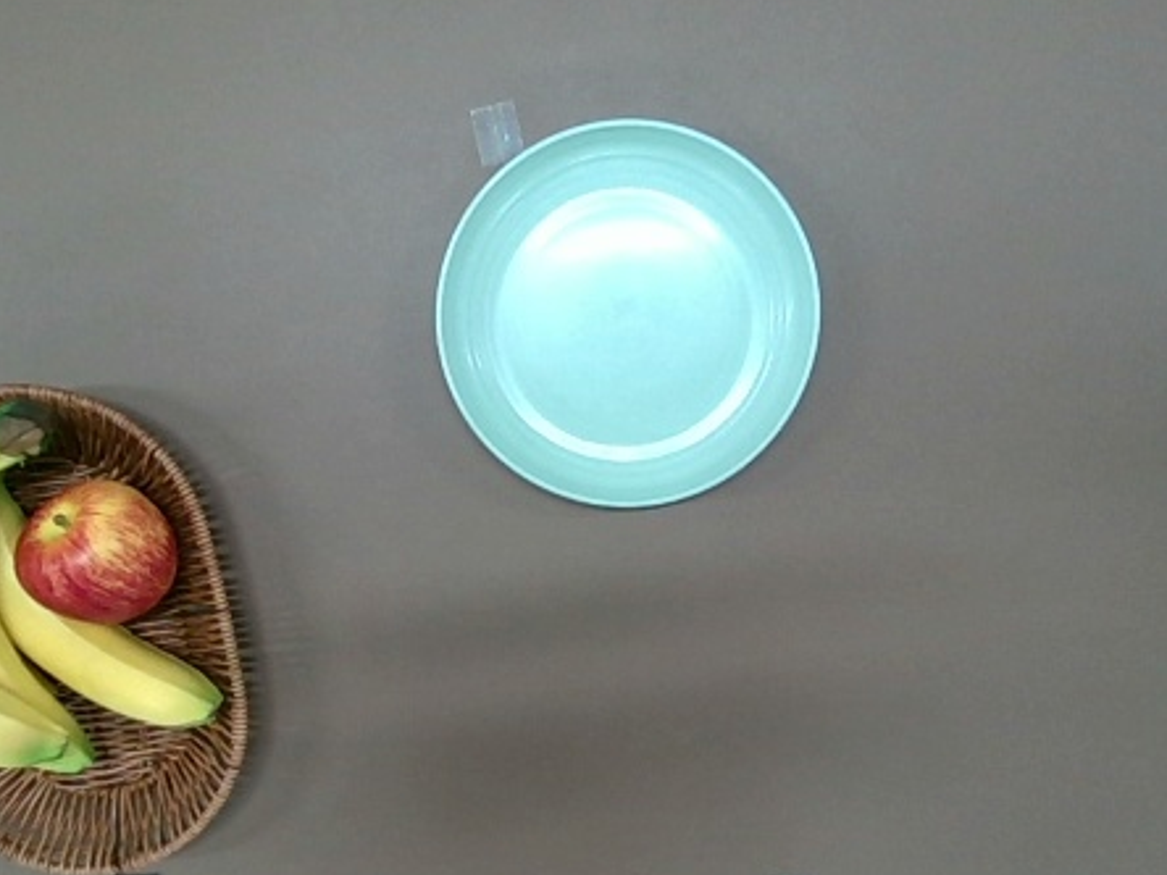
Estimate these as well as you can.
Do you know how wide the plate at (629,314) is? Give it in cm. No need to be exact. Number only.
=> 20
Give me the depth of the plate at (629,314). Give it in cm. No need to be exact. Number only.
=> 55
